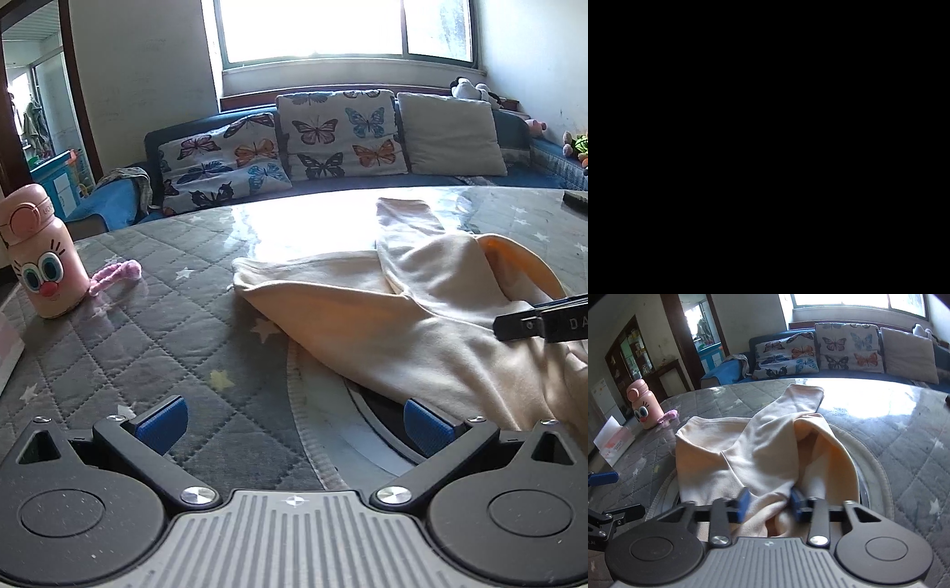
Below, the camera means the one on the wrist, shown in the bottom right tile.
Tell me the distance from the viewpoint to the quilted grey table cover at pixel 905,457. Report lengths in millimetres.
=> around 169 millimetres
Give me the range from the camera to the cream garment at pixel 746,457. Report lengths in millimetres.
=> around 204 millimetres
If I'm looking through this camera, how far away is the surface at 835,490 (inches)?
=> around 5.6 inches
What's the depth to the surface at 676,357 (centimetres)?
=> around 210.4 centimetres
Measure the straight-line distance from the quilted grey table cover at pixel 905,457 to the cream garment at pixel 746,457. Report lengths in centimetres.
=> around 21.1 centimetres
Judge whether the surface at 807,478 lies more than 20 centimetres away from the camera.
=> nope
